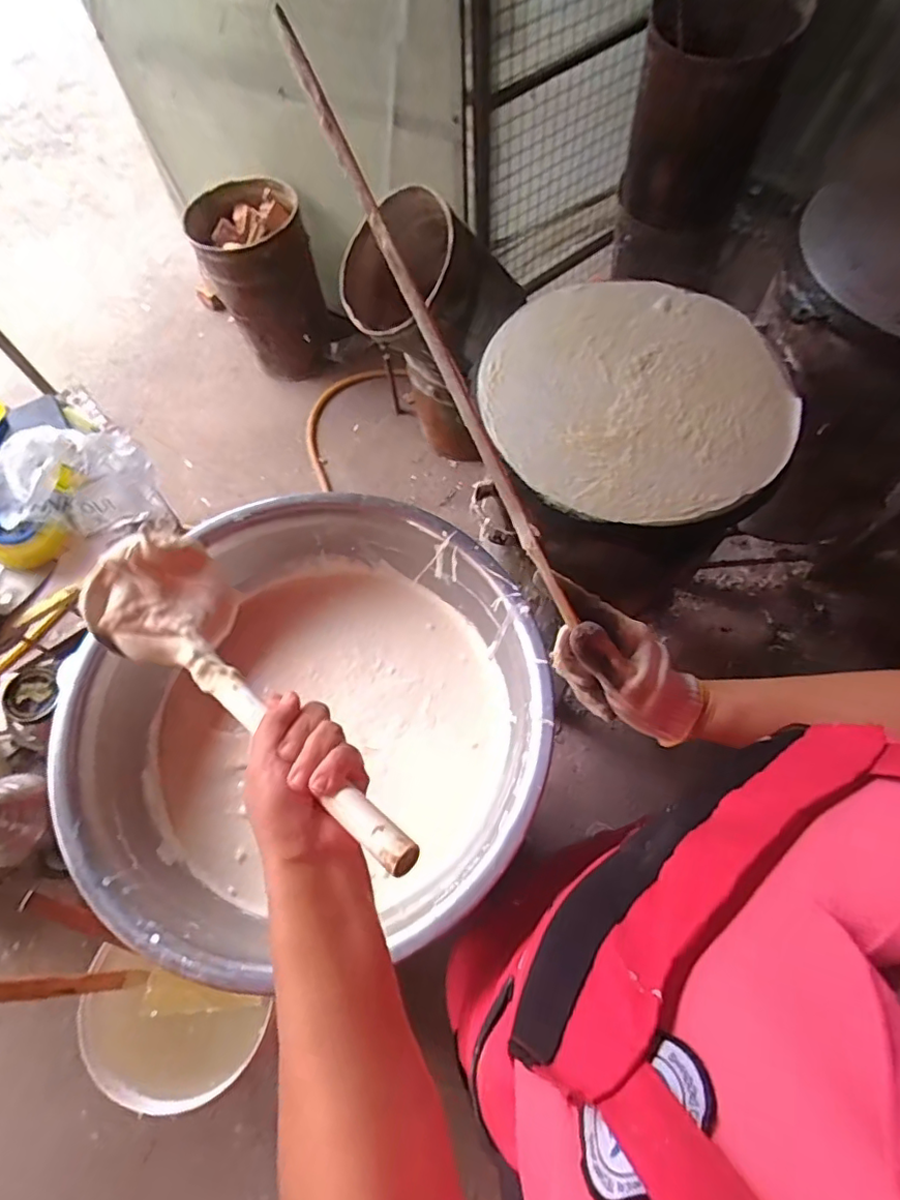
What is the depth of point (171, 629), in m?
0.374
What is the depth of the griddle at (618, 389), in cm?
73.5
